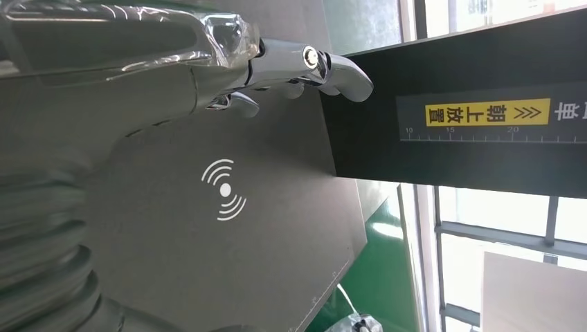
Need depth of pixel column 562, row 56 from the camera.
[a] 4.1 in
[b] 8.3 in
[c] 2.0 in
[b]
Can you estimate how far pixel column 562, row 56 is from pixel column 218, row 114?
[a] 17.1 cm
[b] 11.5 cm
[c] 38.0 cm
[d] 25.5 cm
[d]
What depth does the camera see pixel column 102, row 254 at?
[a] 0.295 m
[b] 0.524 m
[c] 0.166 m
[c]
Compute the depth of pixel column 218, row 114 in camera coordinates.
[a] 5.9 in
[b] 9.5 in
[b]
